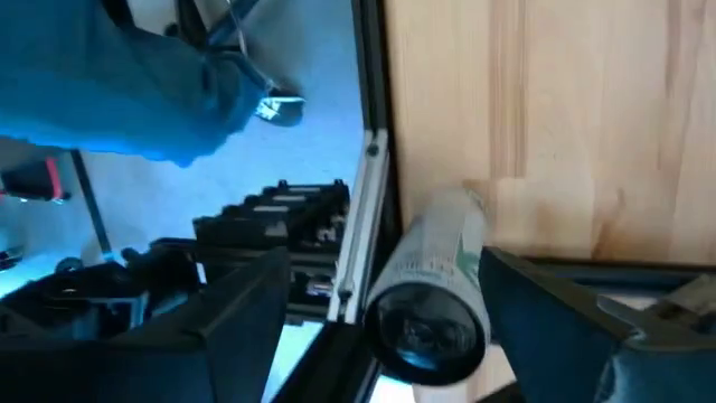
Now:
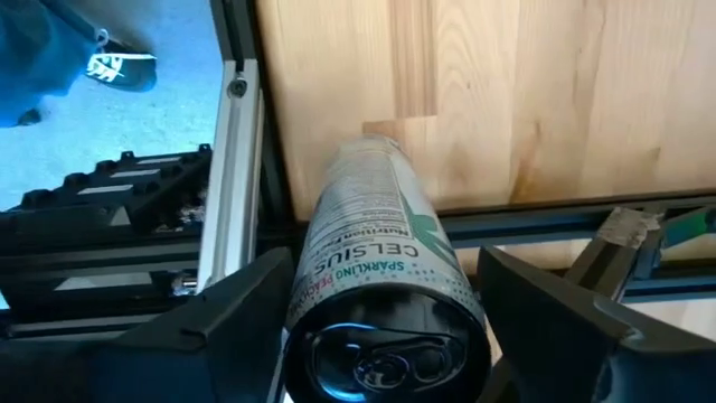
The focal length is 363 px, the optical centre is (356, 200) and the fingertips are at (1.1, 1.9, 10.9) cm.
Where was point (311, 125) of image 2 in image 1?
[422, 179]
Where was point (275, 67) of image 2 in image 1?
[400, 135]
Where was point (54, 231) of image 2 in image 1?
[241, 234]
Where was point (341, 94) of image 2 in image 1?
[447, 158]
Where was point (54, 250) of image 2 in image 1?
[241, 247]
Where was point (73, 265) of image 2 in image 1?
[252, 260]
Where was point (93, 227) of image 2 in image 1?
[264, 235]
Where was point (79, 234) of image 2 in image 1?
[255, 239]
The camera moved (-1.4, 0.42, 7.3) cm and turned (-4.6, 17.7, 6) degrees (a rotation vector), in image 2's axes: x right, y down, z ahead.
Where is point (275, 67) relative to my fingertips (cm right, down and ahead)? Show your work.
Same point in image 1: (400, 135)
Lens distortion: small
Corrected for the turn = (400, 135) rotated by (4.6, -17.7, -6) degrees = (278, 105)
Shift in y = 105 - 67 = 38 px
Pixels from centre = 105 - 200 = -95 px
Depth = (focal length × move down - pixels from centre × move ahead) / shift = (363 × 0.42 - (-95) × 7.3) / 38 = (152.46 - (-693.5)) / 38 = 845.96 / 38 = 22.3 cm
Right of the camera = (x - centre x) × depth / focal length = (275 - 356) × 22.3 / 363 = -5.0 cm
Down from the camera = (y - centre y) × depth / focal length = (67 - 200) × 22.3 / 363 = -8.2 cm
From the fingertips = (right, down, depth) - fingertips = (-5.0, -8.2, 22.3) - (1.1, 1.9, 10.9) = (-6.1, -10.1, 11.4) cm
Between the fingers? no
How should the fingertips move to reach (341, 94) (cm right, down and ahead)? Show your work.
Same point in image 1: (447, 158)
Lens distortion: small
Corrected for the turn = (447, 158) rotated by (4.6, -17.7, -6) degrees = (327, 126)
Shift in y = 126 - 94 = 32 px
Pixels from centre = 126 - 200 = -74 px
Depth = (focal length × move down - pixels from centre × move ahead) / shift = (363 × 0.42 - (-74) × 7.3) / 32 = (152.46 - (-540.2)) / 32 = 692.66 / 32 = 21.6 cm
Right of the camera = (x - centre x) × depth / focal length = (341 - 356) × 21.6 / 363 = -0.9 cm
Down from the camera = (y - centre y) × depth / focal length = (94 - 200) × 21.6 / 363 = -6.3 cm
From the fingertips = (right, down, depth) - fingertips = (-0.9, -6.3, 21.6) - (1.1, 1.9, 10.9) = (-2.0, -8.2, 10.7) cm
Between the fingers? no
